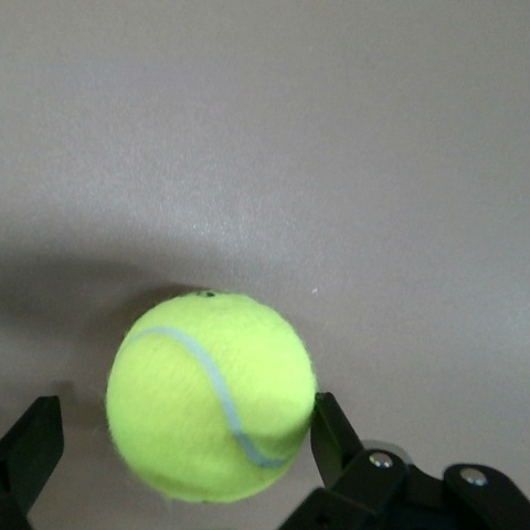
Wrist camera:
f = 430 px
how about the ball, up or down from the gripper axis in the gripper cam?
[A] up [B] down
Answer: A
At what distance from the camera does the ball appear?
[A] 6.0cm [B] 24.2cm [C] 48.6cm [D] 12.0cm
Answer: D
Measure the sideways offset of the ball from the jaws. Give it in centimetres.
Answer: Right: 0.9cm
